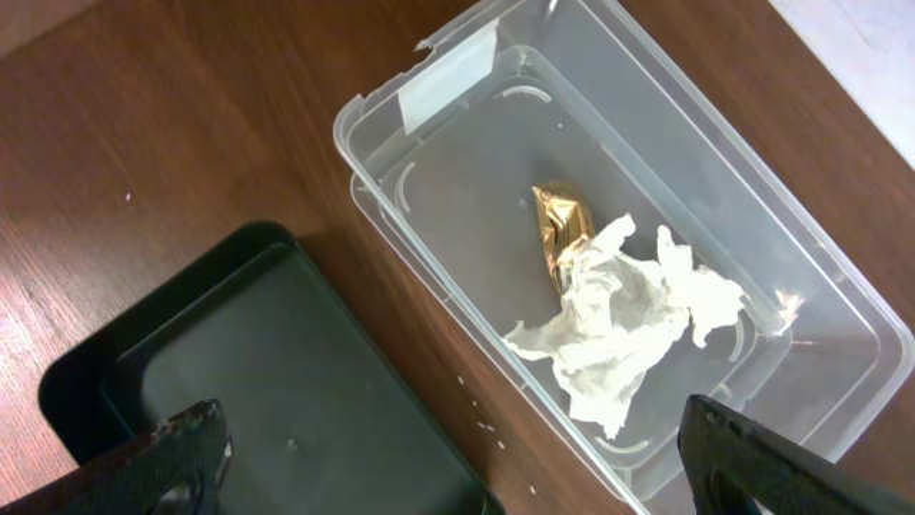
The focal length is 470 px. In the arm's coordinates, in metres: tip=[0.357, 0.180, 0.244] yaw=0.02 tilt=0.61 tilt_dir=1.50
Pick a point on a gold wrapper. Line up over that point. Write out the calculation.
Gold wrapper: pixel (564, 215)
Spot straight below the gripper: (432, 356)
Error right in the picture ≈ 0.090 m
Error up in the picture ≈ 0.101 m
Picture right, in the arm's axes = (cos(yaw), sin(yaw)) = (cos(0.02), sin(0.02)) = (1.000, 0.020)
Picture up, in the arm's axes = (-sin(yaw), cos(yaw)) = (-0.020, 1.000)
Move = error right · picture right + error up · picture up = 0.090 · (1.000, 0.020) + 0.101 · (-0.020, 1.000) = (0.088, 0.103) m
New position = tip + move = (0.357, 0.180) + (0.088, 0.103) = (0.445, 0.283) m
Length of the move = √(0.088² + 0.103²) = 0.135 m
Lined up to begin with (within 0.02 m)? 0.135 ≥ 0.02, so no
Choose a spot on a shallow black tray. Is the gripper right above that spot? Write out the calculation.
Shallow black tray: pixel (246, 336)
Spot straight below the gripper: (432, 356)
Error right in the picture ≈ -0.136 m
Error up in the picture ≈ 0.013 m
Picture right, in the arm's axes = (cos(yaw), sin(yaw)) = (cos(0.02), sin(0.02)) = (1.000, 0.020)
Picture up, in the arm's axes = (-sin(yaw), cos(yaw)) = (-0.020, 1.000)
Move = error right · picture right + error up · picture up = -0.136 · (1.000, 0.020) + 0.013 · (-0.020, 1.000) = (-0.136, 0.010) m
New position = tip + move = (0.357, 0.180) + (-0.136, 0.010) = (0.221, 0.190) m
Length of the move = √((-0.136)² + 0.010²) = 0.136 m
Lined up (within 0.02 m)? 0.136 ≥ 0.02, so no
